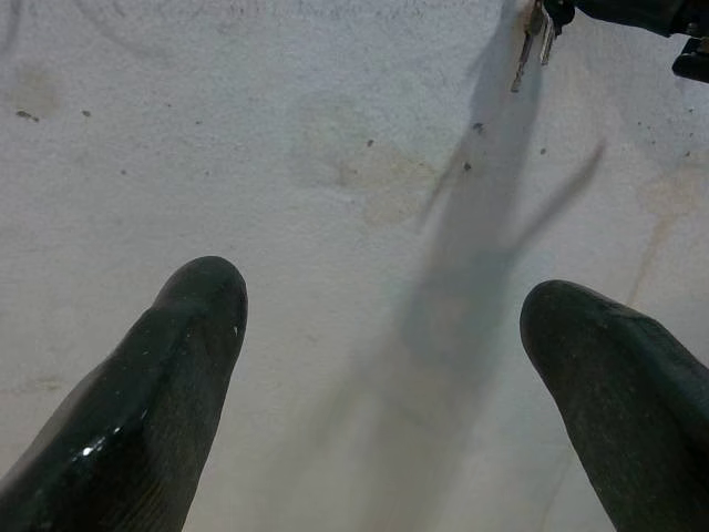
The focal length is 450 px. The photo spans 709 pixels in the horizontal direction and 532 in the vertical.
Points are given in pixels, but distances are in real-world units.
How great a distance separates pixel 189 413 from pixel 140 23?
8.29 inches

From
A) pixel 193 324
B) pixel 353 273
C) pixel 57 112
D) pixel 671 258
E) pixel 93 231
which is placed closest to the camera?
pixel 193 324

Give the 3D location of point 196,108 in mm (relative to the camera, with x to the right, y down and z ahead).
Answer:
(-84, -81, 234)

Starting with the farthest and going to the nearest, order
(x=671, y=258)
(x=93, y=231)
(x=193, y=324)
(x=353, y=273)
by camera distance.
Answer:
(x=671, y=258)
(x=353, y=273)
(x=93, y=231)
(x=193, y=324)

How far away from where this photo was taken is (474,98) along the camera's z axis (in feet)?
0.849

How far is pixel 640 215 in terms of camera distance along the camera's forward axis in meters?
0.330

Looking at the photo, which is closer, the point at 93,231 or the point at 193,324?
the point at 193,324

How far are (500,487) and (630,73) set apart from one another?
41.2cm

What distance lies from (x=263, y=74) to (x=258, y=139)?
0.034 m

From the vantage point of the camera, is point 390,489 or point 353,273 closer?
point 353,273

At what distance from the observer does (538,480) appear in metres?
0.489

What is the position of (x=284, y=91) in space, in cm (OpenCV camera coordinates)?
(-4.0, -9.2, 23.8)

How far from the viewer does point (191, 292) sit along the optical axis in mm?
83

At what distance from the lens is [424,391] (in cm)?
38.1

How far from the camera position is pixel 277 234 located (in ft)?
0.920

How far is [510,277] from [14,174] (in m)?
0.313

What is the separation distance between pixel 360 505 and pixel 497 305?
0.256 metres

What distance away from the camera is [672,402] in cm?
6.1

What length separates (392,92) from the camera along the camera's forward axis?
249 millimetres

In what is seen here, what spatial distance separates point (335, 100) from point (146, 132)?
10.1 cm

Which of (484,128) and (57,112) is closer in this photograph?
(57,112)

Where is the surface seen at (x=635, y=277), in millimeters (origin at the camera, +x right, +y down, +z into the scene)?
(225, 11, 366)

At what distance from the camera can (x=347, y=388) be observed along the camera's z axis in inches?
14.20
